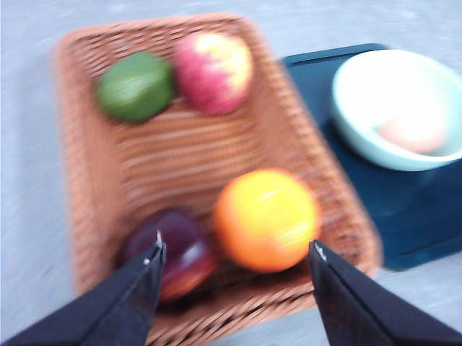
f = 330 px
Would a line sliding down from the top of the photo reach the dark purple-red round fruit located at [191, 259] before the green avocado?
No
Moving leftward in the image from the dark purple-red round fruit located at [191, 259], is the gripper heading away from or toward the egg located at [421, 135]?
Away from
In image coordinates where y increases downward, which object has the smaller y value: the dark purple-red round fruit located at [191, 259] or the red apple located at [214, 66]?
The red apple
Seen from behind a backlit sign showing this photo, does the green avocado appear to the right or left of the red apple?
Right
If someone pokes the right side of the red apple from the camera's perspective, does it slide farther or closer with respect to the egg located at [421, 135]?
Farther
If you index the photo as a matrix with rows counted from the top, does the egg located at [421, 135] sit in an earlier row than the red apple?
No
